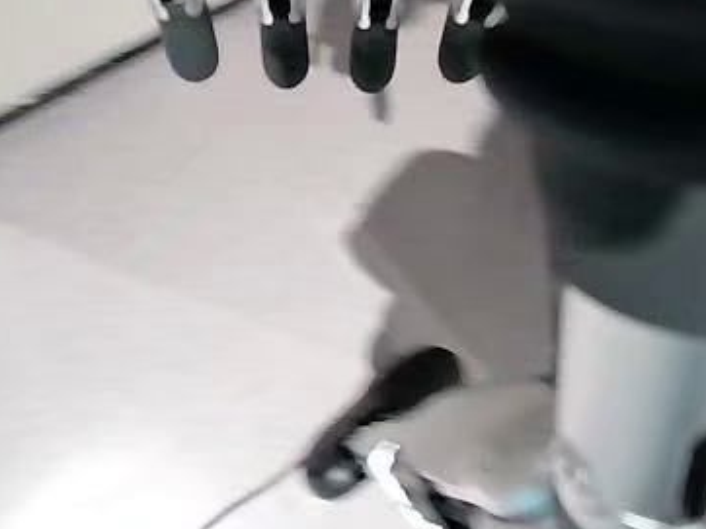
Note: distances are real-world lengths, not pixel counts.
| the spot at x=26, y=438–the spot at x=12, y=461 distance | 1.0 inches |
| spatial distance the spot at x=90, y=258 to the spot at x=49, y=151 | 5.0 inches |
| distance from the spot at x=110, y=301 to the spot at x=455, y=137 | 17.1 inches |
